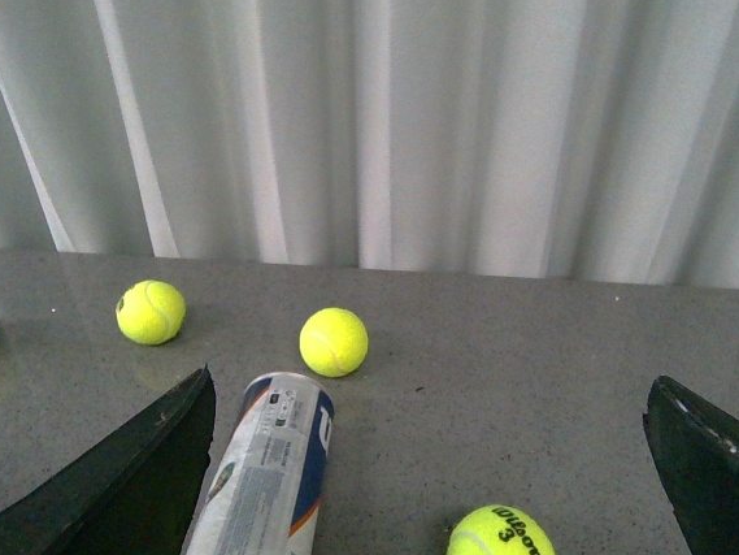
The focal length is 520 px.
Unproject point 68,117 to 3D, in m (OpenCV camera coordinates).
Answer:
(-0.391, -0.208, 0.671)

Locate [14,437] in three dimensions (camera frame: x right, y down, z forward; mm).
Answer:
(-312, 141, 459)

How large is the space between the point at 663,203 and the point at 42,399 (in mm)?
716

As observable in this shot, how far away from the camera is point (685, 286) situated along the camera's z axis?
26.55 inches

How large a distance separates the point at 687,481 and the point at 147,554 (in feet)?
0.29

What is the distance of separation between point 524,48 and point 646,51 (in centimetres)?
13.9

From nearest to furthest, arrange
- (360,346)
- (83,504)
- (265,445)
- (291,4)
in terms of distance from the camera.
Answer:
1. (83,504)
2. (265,445)
3. (360,346)
4. (291,4)

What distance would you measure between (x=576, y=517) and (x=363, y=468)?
0.553 ft

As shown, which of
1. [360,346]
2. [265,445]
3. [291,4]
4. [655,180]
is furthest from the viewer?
[655,180]

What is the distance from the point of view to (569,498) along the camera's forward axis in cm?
40.2

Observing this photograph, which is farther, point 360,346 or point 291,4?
point 291,4

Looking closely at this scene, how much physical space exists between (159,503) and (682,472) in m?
0.09

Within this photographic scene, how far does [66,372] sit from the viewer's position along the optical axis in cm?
53.3

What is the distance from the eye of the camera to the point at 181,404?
8.7 centimetres

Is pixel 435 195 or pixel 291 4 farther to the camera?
pixel 435 195

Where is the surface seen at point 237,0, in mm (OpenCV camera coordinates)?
(-144, -301, 559)

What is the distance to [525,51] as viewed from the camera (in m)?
0.55

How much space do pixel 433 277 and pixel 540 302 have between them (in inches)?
5.64

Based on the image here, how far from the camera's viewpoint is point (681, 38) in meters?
0.53

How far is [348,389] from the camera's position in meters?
0.51

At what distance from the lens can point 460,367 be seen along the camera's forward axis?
1.764ft

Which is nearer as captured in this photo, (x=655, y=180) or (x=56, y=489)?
(x=56, y=489)

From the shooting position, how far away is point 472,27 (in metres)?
0.57
